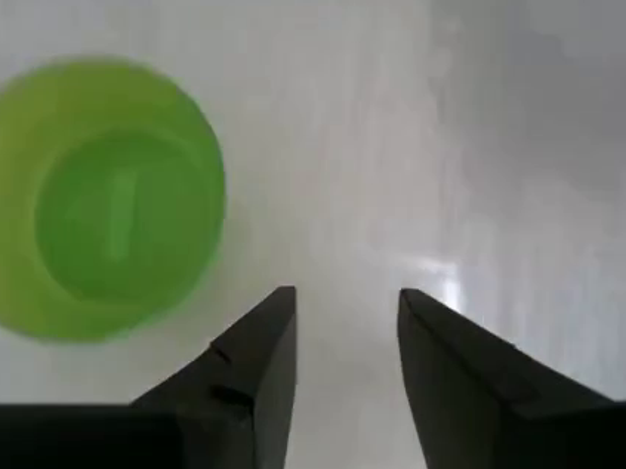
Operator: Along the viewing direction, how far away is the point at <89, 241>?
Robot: 239mm.
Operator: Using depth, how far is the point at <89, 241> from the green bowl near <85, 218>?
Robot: 13mm.
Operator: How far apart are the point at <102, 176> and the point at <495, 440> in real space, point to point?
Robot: 232mm.
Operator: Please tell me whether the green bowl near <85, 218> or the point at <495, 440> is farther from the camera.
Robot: The green bowl near <85, 218>.
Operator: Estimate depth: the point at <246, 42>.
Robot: 264mm.
